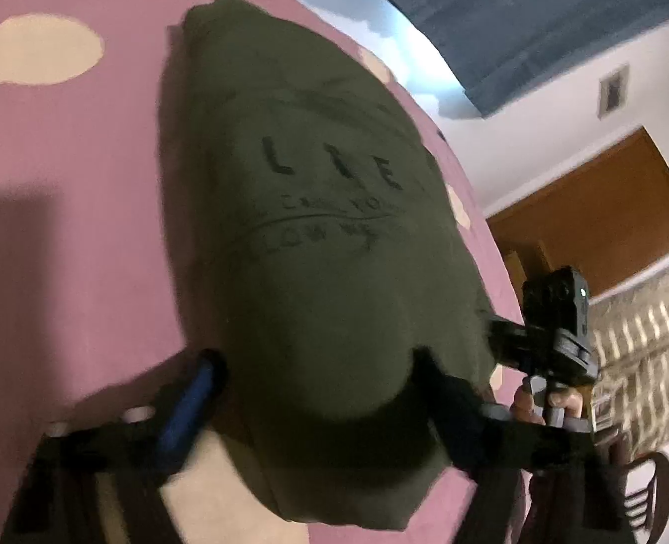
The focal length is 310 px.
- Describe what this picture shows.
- A tilted view from above an open gripper shows a folded dark green garment with faded lettering on a pink, cream-spotted surface, with a hand holding another black device at the right.
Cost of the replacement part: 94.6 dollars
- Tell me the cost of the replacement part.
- The replacement part costs 94.6 dollars.
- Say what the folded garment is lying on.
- The folded garment is lying on a pink surface with cream spots.
- Which one's further back, the spot at (x=76, y=192) or the spot at (x=150, y=120)?
- I'd go with the spot at (x=150, y=120).
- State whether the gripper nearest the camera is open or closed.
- It is open.
- Which of these two is further from the camera: the spot at (x=174, y=199), the spot at (x=378, y=420)?
- The spot at (x=174, y=199) is more distant.
